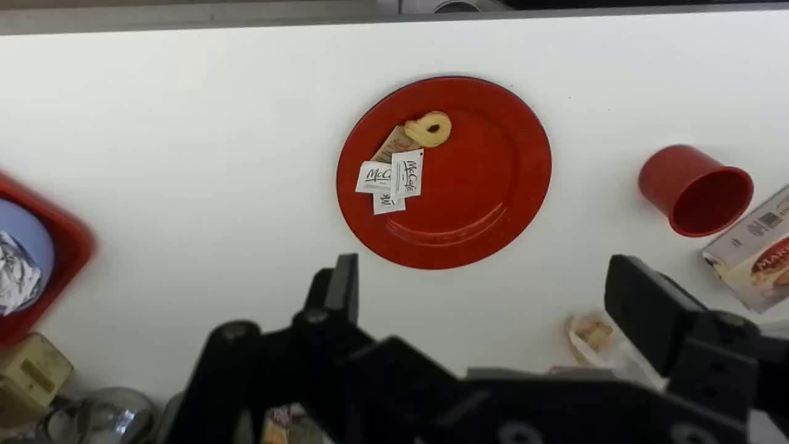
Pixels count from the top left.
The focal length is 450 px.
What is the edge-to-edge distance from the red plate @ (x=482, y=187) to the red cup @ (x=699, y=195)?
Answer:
About 12.5 centimeters
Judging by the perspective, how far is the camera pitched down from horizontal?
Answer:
About 58°
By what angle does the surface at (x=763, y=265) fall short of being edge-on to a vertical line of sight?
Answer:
About 78°
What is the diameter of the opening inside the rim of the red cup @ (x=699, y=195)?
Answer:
About 9.0 centimeters
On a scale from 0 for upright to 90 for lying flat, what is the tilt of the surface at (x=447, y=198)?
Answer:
About 90°
